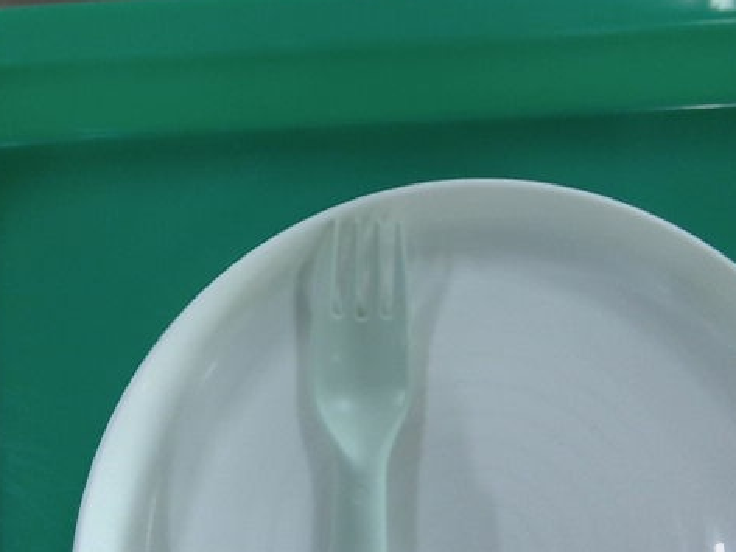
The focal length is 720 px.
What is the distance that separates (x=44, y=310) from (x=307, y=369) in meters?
0.069

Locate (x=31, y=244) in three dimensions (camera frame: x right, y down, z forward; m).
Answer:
(-0.085, -0.008, 0.183)

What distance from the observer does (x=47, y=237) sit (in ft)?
0.600

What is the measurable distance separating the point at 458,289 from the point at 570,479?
0.054 meters

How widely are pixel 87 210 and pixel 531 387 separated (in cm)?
12.0

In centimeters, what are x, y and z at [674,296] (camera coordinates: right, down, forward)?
(7.4, 0.5, 17.6)

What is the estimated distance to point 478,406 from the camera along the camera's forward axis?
0.180 m

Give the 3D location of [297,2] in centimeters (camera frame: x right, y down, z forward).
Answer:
(-1.5, -6.0, 15.6)

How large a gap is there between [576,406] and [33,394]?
13.5 cm

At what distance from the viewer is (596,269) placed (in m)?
0.178

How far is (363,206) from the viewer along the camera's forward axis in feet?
0.536

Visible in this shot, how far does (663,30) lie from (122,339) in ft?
0.482

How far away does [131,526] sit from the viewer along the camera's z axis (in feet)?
0.550

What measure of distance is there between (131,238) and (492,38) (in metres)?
0.101

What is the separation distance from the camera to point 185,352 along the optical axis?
0.539 ft

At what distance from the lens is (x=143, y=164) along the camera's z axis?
0.184m

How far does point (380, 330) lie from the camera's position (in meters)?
0.178

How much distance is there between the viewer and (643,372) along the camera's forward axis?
181 millimetres
